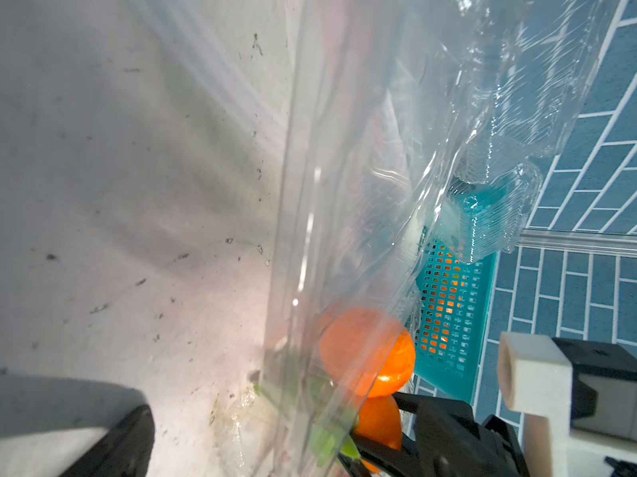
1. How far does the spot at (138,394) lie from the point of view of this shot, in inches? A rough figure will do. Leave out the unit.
3
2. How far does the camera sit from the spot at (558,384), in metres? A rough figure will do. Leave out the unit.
0.12
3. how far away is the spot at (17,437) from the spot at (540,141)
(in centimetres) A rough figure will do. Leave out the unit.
66
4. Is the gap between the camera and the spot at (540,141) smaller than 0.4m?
No.
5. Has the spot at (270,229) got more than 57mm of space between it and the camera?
Yes.
